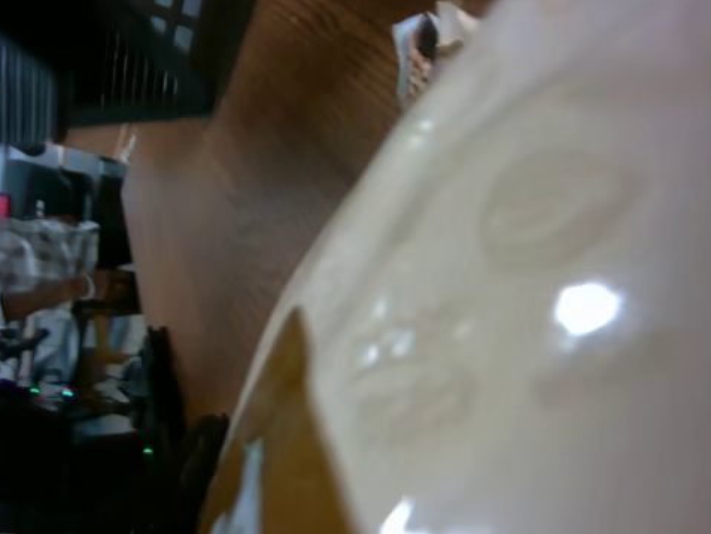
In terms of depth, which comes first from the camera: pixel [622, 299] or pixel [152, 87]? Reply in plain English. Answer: The nearer to the camera, of pixel [622, 299] and pixel [152, 87], is pixel [622, 299].
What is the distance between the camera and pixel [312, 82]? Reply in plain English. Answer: The range from the camera to pixel [312, 82] is 317 millimeters.
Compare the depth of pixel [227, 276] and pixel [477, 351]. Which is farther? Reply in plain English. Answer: Between pixel [227, 276] and pixel [477, 351], the greater distance from the camera belongs to pixel [227, 276].
